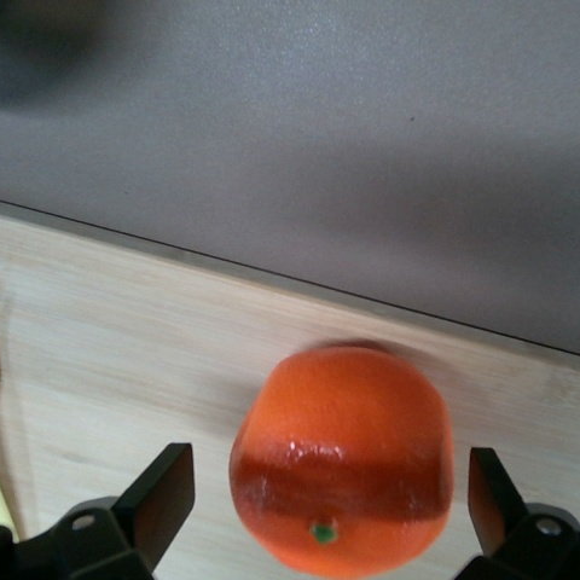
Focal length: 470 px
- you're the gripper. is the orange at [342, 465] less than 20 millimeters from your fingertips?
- no
